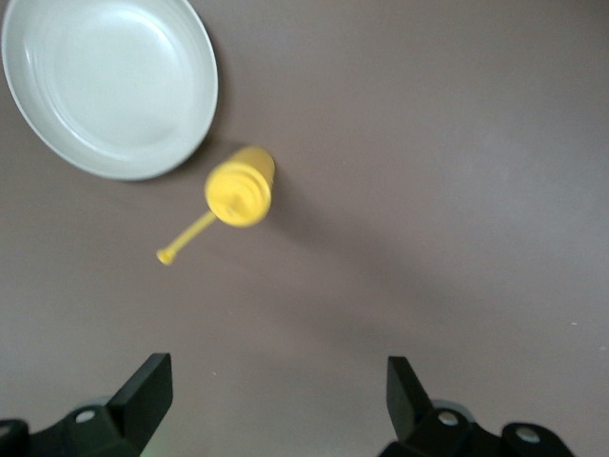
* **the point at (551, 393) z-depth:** 52.7 centimeters
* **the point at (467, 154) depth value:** 41.4 centimeters
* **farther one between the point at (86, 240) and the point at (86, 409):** the point at (86, 240)
